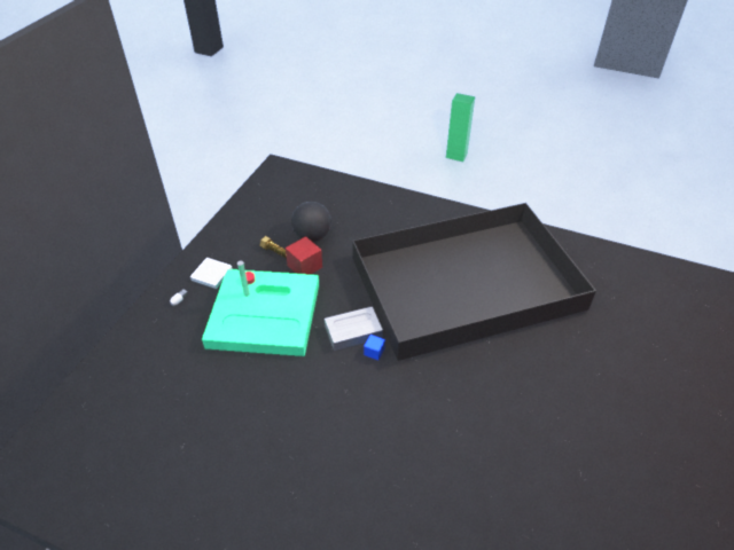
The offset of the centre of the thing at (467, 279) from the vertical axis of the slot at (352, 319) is 0.200 metres.
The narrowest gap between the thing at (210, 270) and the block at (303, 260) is 0.089 metres.
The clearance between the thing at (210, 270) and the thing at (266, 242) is 0.061 metres.
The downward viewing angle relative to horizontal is 46°.
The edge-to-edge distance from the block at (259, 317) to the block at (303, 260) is 0.009 metres.
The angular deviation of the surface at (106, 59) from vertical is 0°.
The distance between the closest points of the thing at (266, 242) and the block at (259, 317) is 0.047 metres.
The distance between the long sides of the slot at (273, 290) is 0.020 metres.
